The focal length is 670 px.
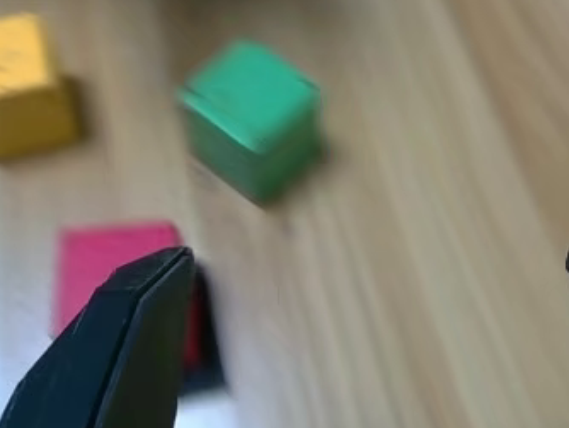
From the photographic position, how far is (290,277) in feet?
0.841

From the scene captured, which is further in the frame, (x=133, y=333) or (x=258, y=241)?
(x=258, y=241)

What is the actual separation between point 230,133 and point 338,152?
5.7 centimetres

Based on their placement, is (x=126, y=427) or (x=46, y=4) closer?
(x=126, y=427)

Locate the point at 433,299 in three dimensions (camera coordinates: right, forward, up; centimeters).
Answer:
(5.6, 25.0, -3.2)

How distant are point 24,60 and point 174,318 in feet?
0.621

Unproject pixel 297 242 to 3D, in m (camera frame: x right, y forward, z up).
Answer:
(0.005, 0.264, -0.012)

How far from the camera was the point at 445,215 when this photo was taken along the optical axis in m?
0.268

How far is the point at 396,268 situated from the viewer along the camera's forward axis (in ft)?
0.843

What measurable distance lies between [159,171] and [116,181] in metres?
0.018

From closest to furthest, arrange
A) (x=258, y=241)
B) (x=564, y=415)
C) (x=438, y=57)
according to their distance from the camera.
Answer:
(x=564, y=415)
(x=258, y=241)
(x=438, y=57)

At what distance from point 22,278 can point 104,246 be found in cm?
5.6

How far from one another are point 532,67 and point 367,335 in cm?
15.6

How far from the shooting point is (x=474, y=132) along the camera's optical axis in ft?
0.952

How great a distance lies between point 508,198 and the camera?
27.2 cm

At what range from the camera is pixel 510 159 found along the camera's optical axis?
28.2 cm

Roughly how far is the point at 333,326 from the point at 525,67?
6.22 inches

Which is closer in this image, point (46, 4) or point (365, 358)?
point (365, 358)

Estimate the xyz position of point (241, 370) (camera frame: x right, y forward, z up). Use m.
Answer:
(-0.015, 0.237, -0.056)

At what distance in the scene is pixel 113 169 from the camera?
282 mm

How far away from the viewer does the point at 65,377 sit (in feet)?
0.280

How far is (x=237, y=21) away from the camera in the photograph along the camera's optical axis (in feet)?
1.071

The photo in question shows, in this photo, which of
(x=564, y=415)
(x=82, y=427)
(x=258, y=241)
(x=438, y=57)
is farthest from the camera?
(x=438, y=57)
